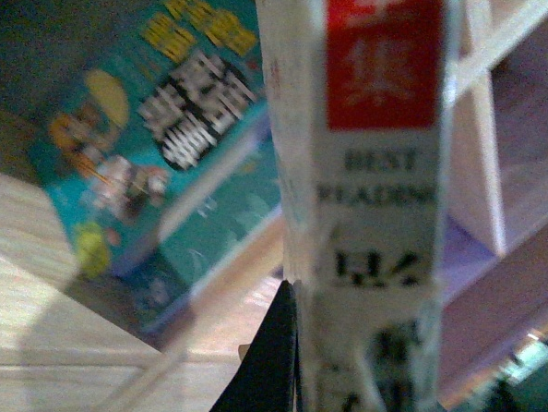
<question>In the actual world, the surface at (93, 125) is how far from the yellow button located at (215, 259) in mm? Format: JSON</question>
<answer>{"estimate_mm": null}</answer>
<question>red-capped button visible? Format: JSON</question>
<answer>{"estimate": false}</answer>
